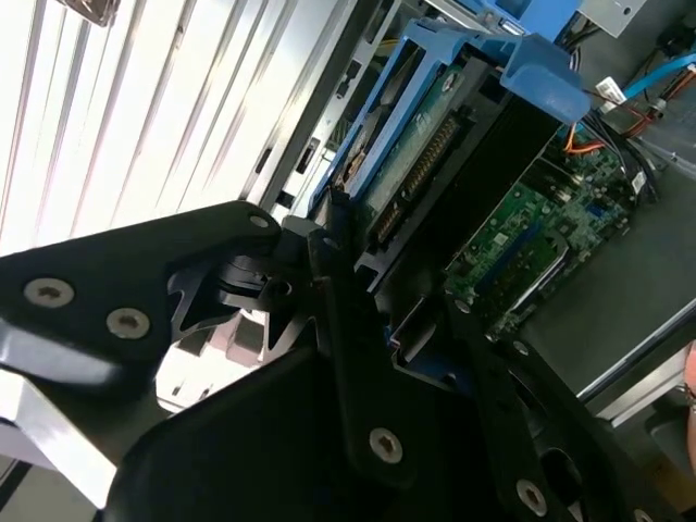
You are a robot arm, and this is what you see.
Q1. Where along the depth axis is the point at (639, 131), counting from the camera in mm?
A1. I'd say 364 millimeters.

Q2. Where along the depth axis is the disk at (419, 163), counting from the camera in mm?
A2. I'd say 121 millimeters.

Q3. Where along the depth axis is the point at (566, 455), counting from the camera in mm?
A3. I'd say 93 millimeters.

Q4. Where along the depth axis is the point at (177, 381), counting from the camera in mm?
A4. I'd say 646 millimeters.

